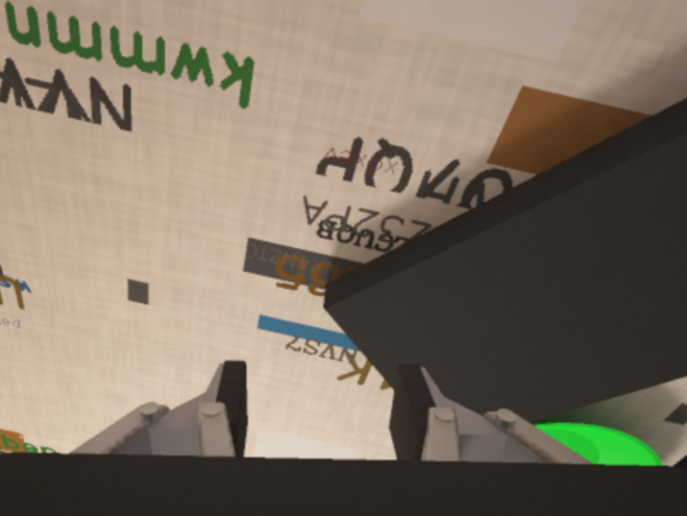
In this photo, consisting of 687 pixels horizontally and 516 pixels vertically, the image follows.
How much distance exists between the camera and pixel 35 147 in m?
0.250

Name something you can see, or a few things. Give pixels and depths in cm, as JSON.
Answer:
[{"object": "box", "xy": [601, 262], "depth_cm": 25.2}]

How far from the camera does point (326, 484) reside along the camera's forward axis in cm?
7.9

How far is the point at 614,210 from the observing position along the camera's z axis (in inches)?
9.32

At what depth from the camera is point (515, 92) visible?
23.3 centimetres

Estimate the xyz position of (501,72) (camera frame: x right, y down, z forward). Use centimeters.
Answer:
(6.8, -8.0, 22.9)

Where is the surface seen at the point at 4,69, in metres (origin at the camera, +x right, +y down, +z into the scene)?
(-0.169, -0.093, 0.228)

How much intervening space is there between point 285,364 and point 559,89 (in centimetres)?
22.6

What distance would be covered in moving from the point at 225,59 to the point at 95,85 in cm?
6.8

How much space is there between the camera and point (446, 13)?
0.216m

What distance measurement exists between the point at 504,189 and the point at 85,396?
343mm

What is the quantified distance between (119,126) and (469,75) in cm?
17.2

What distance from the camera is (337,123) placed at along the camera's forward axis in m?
0.242

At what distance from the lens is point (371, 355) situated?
292mm

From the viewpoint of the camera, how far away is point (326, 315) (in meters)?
0.308
